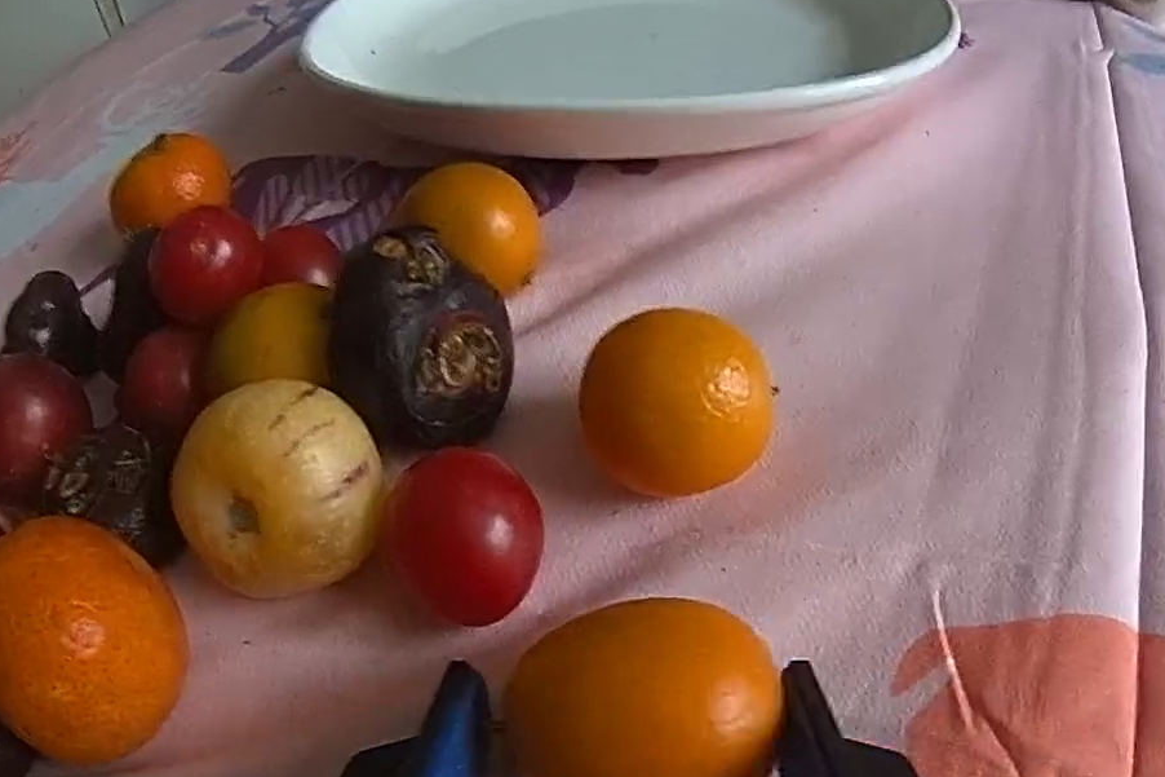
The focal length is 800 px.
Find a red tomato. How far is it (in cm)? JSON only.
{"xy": [463, 534], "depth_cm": 12.9}
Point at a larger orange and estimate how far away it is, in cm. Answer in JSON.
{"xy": [71, 640], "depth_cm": 10.4}
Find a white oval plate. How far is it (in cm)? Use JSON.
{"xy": [628, 42], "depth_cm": 29.3}
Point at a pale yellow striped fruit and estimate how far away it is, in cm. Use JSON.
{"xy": [277, 489], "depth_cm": 12.7}
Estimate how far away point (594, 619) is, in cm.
11.3
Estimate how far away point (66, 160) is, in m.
0.302
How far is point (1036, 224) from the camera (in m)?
0.211
